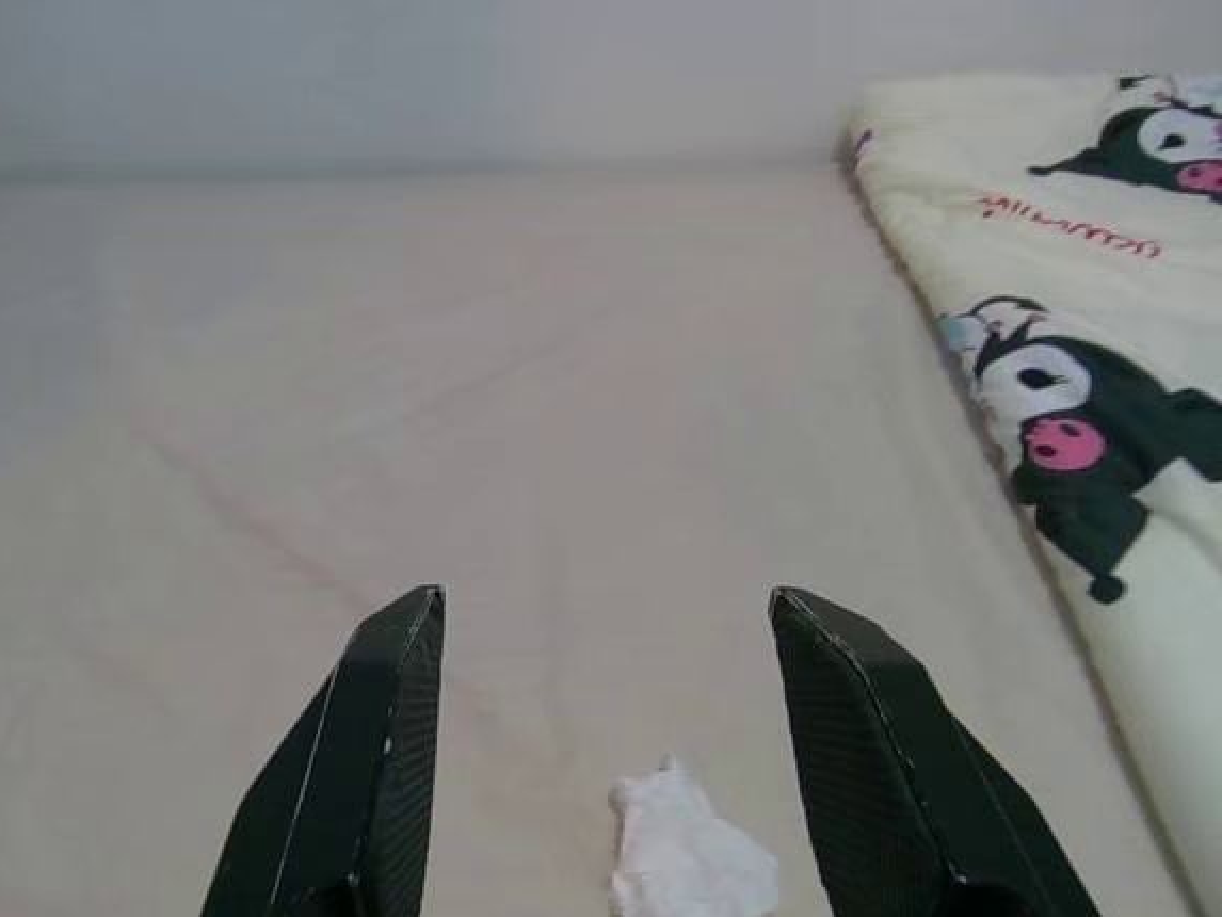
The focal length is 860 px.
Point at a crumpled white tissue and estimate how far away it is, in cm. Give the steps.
Position in the image: (687, 871)
Endpoints: (615, 859), (775, 859)
Size in pixels = 775 − 615 = 160 px
Actual size ≈ 7.3 cm
Distance from the camera = focal length × actual size / size in pixels = 860 × 7.3 / 160 = 39.2 cm
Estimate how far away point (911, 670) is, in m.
0.09
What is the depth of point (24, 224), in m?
0.89
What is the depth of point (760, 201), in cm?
86.4
